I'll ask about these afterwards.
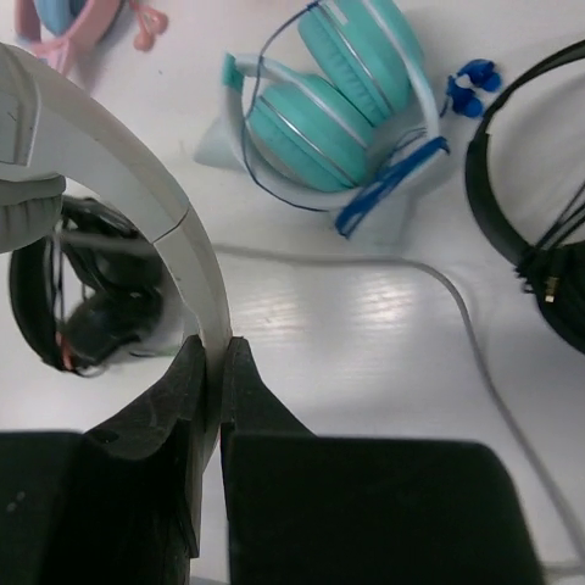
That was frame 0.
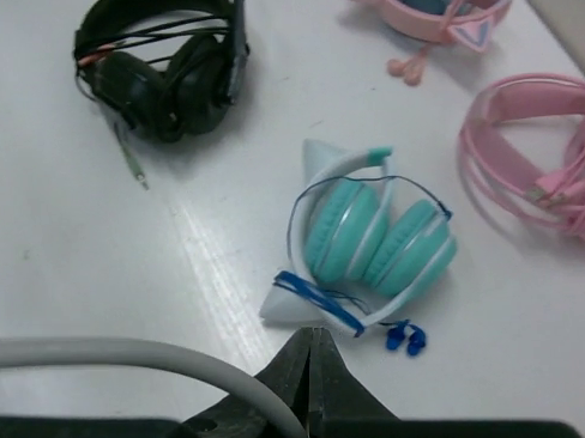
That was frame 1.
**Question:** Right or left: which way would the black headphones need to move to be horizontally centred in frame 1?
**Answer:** right

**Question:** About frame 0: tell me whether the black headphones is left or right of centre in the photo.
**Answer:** left

